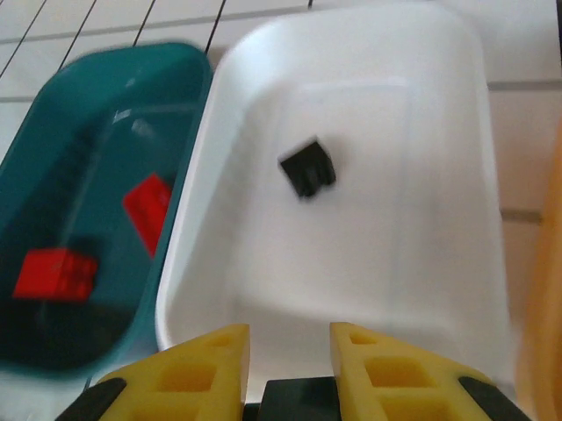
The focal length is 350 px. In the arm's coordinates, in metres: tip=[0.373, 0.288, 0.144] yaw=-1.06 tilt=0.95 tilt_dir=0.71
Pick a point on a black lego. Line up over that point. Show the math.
Black lego: at (299, 399)
Where the gripper would land: (346, 364)
Gap right in the image ≈ 0.006 m, ignoring height (the point only appears left of the landing spot because of the viewpoint)
Gap up in the image ≈ -0.014 m
Image right, in the arm's axes = (cos(yaw), sin(yaw)) = (cos(-1.06), sin(-1.06)) = (0.489, -0.872)
Image up, in the arm's axes = (-sin(yaw), cos(yaw)) = (0.872, 0.489)
Move = gap right × image right + gap up × image up = 0.006 × (0.489, -0.872) + (-0.014) × (0.872, 0.489) = (-0.009, -0.012) m
Target = tip + move = (0.373, 0.288) + (-0.009, -0.012) = (0.364, 0.276) m
Length of the move = √((-0.009)² + (-0.012)²) = 0.015 m
Lined up before the move (within 0.02 m)? 0.015 < 0.02, so yes
